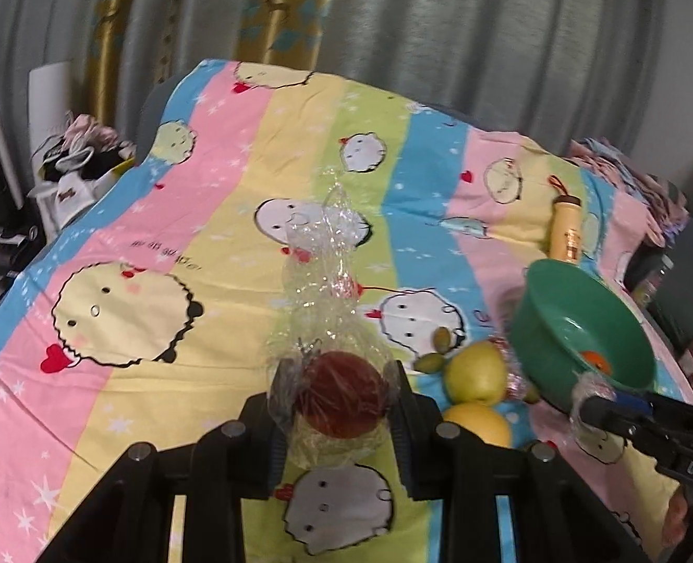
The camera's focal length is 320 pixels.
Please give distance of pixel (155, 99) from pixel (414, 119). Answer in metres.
0.483
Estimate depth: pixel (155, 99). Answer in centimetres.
44.3
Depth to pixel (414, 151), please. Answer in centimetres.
52.2
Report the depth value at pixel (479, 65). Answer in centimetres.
79.8
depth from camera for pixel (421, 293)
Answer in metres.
0.364
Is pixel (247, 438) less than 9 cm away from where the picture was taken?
yes
